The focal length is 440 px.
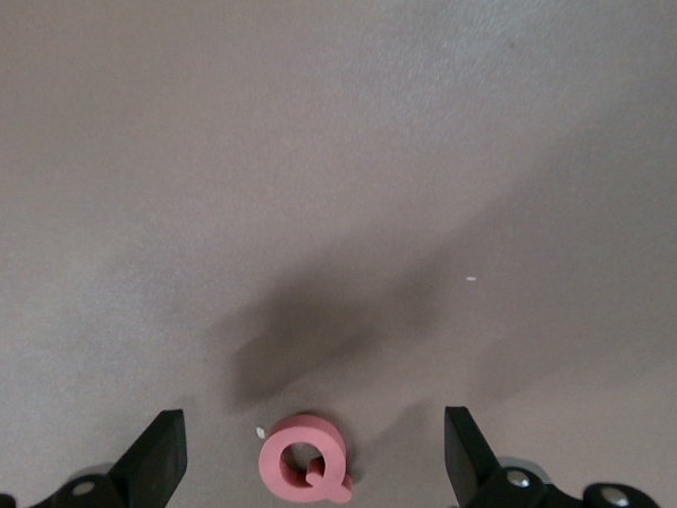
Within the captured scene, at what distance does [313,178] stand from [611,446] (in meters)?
0.154

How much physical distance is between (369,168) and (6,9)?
0.135 m

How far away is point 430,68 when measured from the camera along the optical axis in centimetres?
14.8

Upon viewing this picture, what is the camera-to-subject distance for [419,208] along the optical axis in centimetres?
15.6

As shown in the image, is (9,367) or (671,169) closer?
(671,169)

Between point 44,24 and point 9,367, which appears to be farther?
point 9,367

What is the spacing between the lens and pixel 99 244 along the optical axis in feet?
0.533

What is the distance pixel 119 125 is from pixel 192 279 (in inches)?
2.37

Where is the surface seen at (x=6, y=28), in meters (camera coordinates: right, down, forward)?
(-0.114, -0.077, 0.151)

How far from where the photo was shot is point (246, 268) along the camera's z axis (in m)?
0.162

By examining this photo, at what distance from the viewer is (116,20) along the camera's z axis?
0.150 m

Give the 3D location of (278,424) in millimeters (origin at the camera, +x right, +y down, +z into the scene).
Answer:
(-23, 66, 169)

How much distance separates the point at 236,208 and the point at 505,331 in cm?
10.8

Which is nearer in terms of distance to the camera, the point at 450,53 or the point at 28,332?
the point at 450,53

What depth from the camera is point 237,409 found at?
0.562ft

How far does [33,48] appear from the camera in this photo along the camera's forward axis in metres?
0.152

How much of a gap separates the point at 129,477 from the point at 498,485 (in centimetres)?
9.2

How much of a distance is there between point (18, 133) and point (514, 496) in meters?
0.192

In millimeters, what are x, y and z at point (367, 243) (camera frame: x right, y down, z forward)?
(11, -4, 158)

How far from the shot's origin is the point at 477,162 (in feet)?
0.500

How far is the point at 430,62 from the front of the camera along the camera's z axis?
14.8 centimetres
